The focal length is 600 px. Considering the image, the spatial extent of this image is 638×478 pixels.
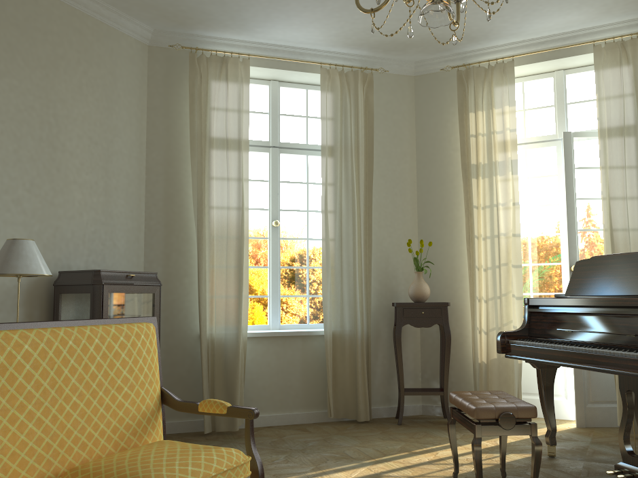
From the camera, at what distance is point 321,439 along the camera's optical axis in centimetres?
498

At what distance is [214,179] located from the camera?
5.48 m

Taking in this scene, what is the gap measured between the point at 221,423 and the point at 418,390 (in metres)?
1.85

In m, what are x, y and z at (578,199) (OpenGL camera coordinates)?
(2.40, 0.37, -5.53)

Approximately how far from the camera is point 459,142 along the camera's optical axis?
19.9 ft

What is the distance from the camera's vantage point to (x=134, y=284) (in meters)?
4.50

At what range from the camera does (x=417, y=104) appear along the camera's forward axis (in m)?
6.30

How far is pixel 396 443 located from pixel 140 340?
2.81 m

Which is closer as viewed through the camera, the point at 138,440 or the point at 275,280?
the point at 138,440

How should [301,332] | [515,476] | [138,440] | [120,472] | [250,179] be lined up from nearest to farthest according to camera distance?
[120,472]
[138,440]
[515,476]
[301,332]
[250,179]

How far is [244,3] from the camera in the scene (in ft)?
16.4

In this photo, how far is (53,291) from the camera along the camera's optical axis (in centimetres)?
453

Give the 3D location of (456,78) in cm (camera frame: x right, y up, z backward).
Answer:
(140, 164, -612)

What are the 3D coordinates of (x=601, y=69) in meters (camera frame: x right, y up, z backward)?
(2.51, 1.51, -5.32)

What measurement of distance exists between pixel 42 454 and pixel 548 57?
537 centimetres

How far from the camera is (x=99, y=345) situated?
8.15 ft

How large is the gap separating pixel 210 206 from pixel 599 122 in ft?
11.6

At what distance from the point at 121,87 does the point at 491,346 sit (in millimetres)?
4044

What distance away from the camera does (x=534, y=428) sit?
3.33 metres

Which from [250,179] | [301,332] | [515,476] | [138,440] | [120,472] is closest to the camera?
[120,472]

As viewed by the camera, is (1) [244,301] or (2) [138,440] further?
(1) [244,301]

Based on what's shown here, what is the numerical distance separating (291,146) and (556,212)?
107 inches
